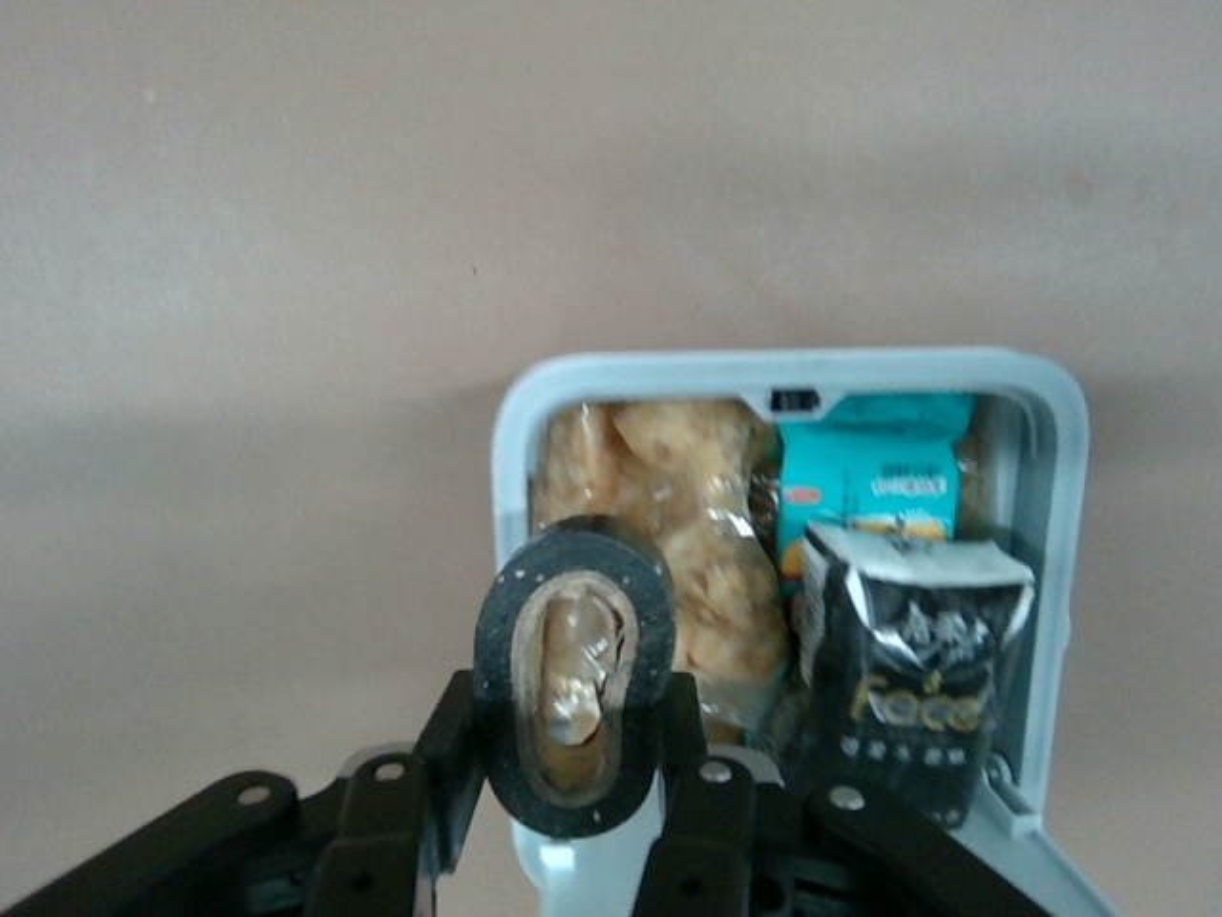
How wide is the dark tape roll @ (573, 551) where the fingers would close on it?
3.8 cm
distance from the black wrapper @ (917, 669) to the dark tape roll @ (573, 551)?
9.6 cm
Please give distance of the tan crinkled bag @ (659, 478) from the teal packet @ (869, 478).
5.5 cm
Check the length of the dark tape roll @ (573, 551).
6.2 cm
